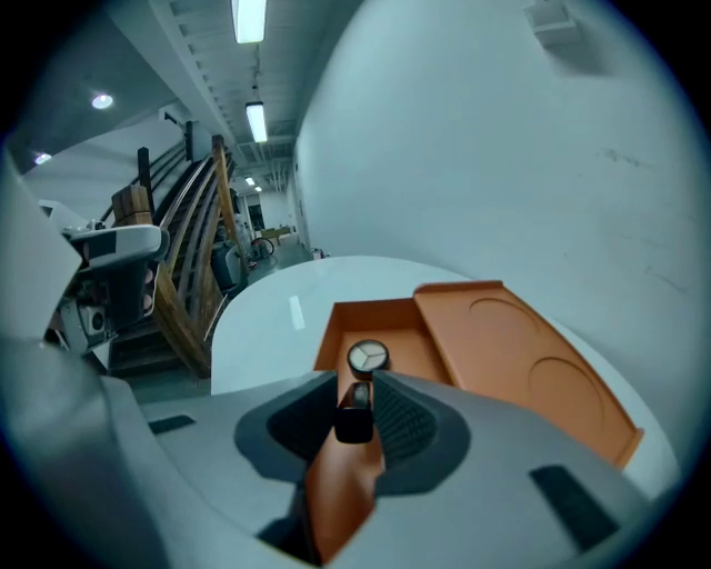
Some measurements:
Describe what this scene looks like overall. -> A gripper is held over a white table beside a plain pale wall, with an orange box and a round black-rimmed item on the table. To the left are a staircase with wooden parts and some robotic equipment. A long corridor lit by ceiling lights runs into the background.
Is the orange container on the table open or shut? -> It is open, with its lid off to the right.
Can you tell if the spot at 327,216 is more than 230 centimetres away from the camera? Write 1 for yes and 0 for no. -> 0
Identify whichever of the point at 353,415 and the box at 389,328 lies farther from the camera. -> the box
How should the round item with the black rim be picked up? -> Grip it gently by its rim.
So which is further, the spot at 411,402 or the compact at 367,357? -> the compact at 367,357
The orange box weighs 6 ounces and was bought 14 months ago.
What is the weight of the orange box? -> 6 ounces
